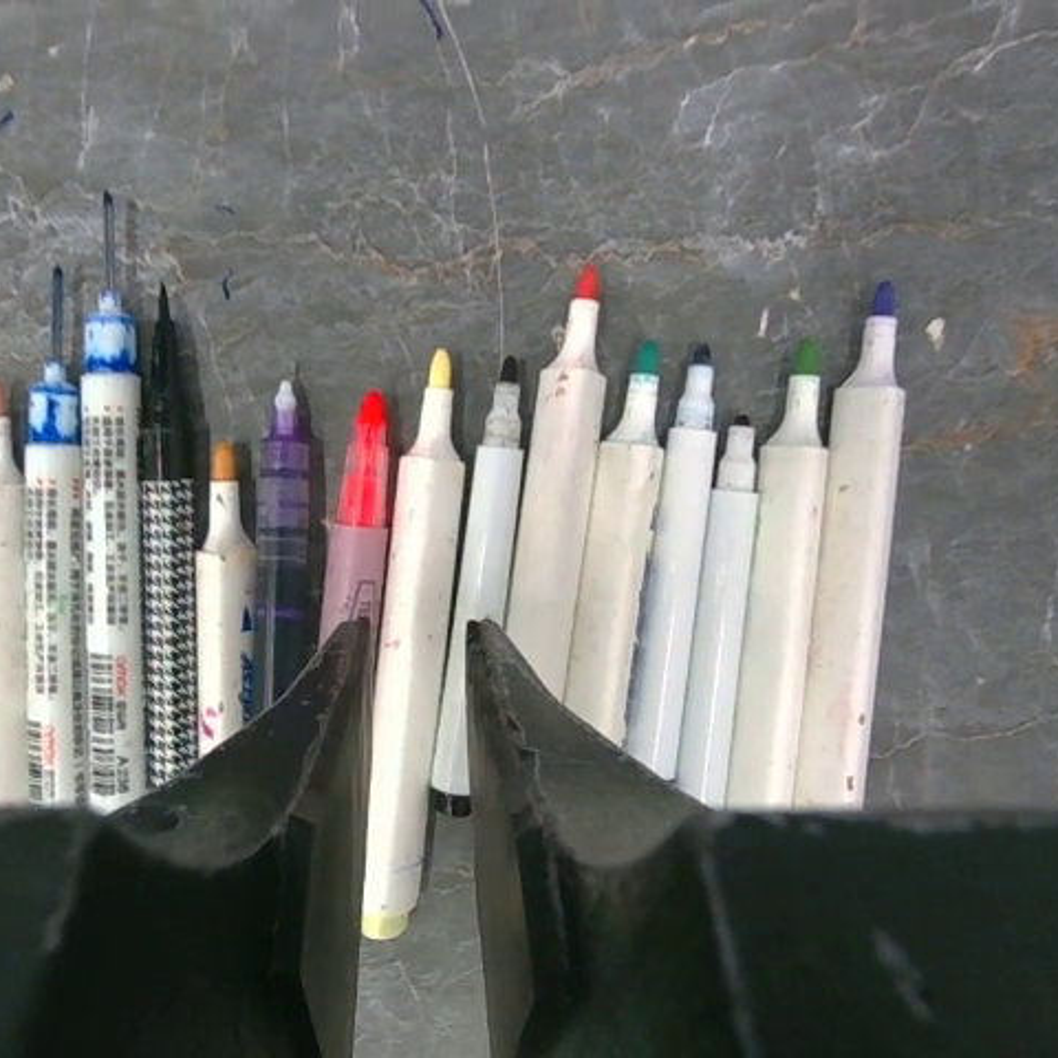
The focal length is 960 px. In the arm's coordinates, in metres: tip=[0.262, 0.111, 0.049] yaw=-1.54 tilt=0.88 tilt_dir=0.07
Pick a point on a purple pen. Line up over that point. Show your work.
Purple pen: pixel (281, 605)
Going straight down, the gripper lands at: (428, 619)
Error right in the picture ≈ -0.029 m
Error up in the picture ≈ 0.003 m
Picture right, in the arm's axes = (cos(yaw), sin(yaw)) = (cos(-1.54), sin(-1.54)) = (0.031, -1.000)
Picture up, in the arm's axes = (-sin(yaw), cos(yaw)) = (1.000, 0.031)
Move = error right × picture right + error up × picture up = -0.029 × (0.031, -1.000) + 0.003 × (1.000, 0.031) = (0.002, 0.029) m
New position = tip + move = (0.262, 0.111) + (0.002, 0.029) = (0.264, 0.140) m
Length of the move = √(0.002² + 0.029²) = 0.029 m
Lined up to begin with (within 0.02 m)? 0.029 ≥ 0.02, so no
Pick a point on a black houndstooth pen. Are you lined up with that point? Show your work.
Black houndstooth pen: pixel (170, 732)
Going straight down, the gripper lands at: (428, 619)
Error right in the picture ≈ -0.050 m
Error up in the picture ≈ -0.021 m
Picture right, in the arm's axes = (cos(yaw), sin(yaw)) = (cos(-1.54), sin(-1.54)) = (0.031, -1.000)
Picture up, in the arm's axes = (-sin(yaw), cos(yaw)) = (1.000, 0.031)
Move = error right × picture right + error up × picture up = -0.050 × (0.031, -1.000) + (-0.021) × (1.000, 0.031) = (-0.023, 0.049) m
New position = tip + move = (0.262, 0.111) + (-0.023, 0.049) = (0.239, 0.160) m
Length of the move = √((-0.023)² + 0.049²) = 0.054 m
Lined up (within 0.02 m)? 0.054 ≥ 0.02, so no
